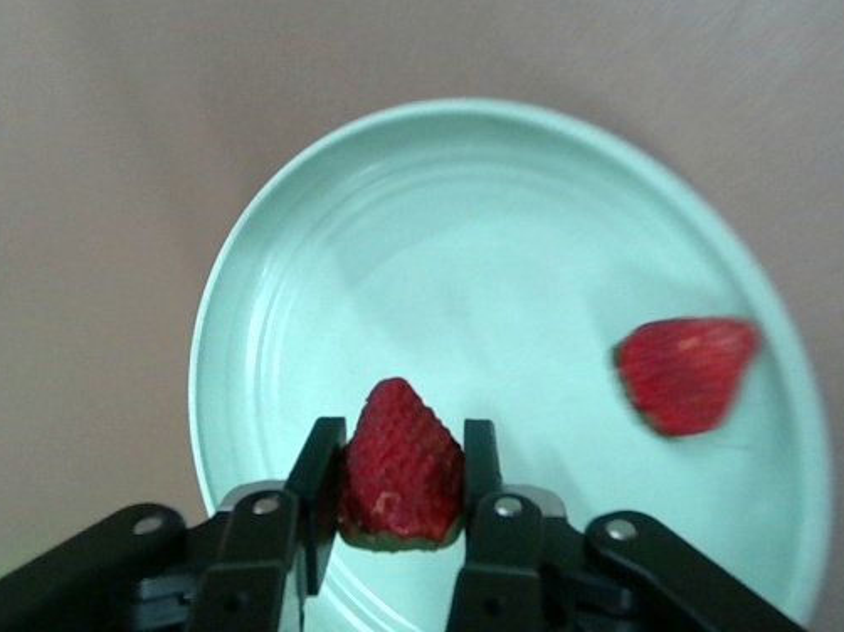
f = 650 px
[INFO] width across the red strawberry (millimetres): 26
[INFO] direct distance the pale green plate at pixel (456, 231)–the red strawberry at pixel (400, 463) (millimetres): 91
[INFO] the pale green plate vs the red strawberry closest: red strawberry
